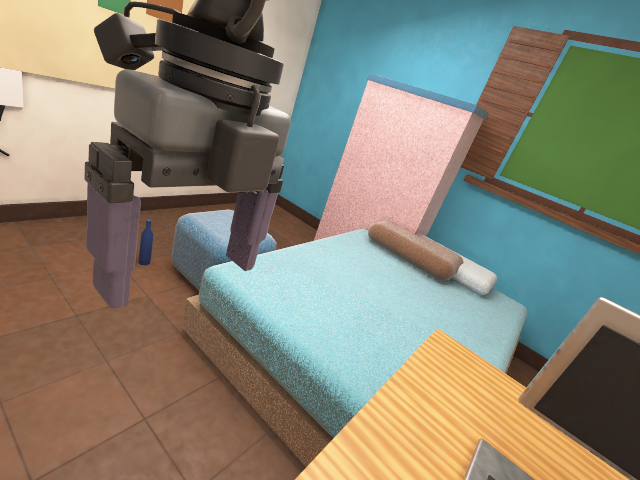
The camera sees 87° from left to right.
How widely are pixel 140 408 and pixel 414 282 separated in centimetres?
163.4

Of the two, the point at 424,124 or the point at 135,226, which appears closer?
the point at 135,226

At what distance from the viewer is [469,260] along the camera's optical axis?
253.5cm

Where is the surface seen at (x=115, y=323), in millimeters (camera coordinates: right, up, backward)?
(-1064, -434, -1746)

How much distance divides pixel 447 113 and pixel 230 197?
88.66 inches

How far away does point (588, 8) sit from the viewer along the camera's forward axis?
2.093 meters

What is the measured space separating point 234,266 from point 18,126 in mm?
1634

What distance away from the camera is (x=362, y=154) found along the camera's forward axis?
270.3 centimetres

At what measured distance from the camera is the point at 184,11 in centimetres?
236.5

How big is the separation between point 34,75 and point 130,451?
6.965 feet

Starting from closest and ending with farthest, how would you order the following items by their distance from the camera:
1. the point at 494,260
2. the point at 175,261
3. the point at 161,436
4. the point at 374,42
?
the point at 161,436 → the point at 175,261 → the point at 494,260 → the point at 374,42

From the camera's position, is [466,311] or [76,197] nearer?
[466,311]

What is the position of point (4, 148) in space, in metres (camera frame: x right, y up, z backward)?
(-1.901, 0.551, -2.023)

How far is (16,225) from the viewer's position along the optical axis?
7.201 ft

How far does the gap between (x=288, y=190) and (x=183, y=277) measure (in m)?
1.886

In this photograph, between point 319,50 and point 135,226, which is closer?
point 135,226

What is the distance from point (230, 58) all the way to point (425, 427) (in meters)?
0.919

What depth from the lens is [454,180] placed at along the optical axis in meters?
2.733

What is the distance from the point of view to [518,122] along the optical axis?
7.867ft

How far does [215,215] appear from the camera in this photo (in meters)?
2.256

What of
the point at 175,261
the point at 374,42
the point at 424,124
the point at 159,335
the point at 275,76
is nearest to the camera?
the point at 275,76

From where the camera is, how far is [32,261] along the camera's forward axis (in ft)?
6.412

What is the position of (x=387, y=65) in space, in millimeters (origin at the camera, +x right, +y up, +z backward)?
(588, 1521, -2925)
